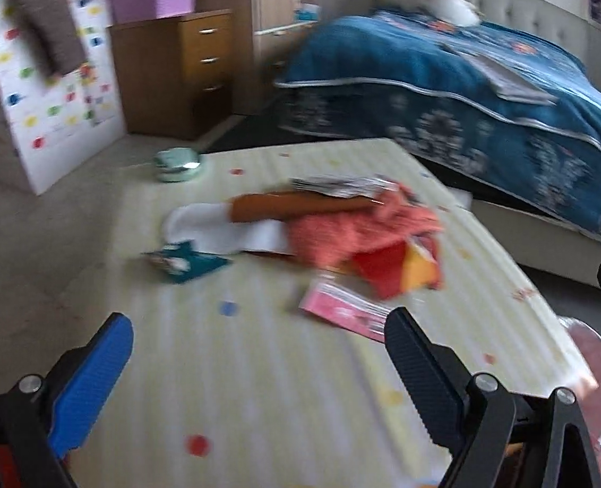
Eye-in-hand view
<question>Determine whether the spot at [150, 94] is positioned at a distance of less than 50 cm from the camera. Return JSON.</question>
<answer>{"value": false}</answer>
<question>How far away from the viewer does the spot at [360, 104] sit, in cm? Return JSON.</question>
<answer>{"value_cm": 61.9}</answer>
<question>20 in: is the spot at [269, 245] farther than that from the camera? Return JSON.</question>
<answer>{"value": false}</answer>
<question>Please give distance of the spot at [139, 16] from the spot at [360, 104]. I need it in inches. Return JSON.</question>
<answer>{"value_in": 45.7}</answer>
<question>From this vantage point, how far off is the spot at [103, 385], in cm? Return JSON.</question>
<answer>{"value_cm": 7.8}</answer>
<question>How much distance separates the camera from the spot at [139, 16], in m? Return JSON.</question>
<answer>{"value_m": 1.049}</answer>
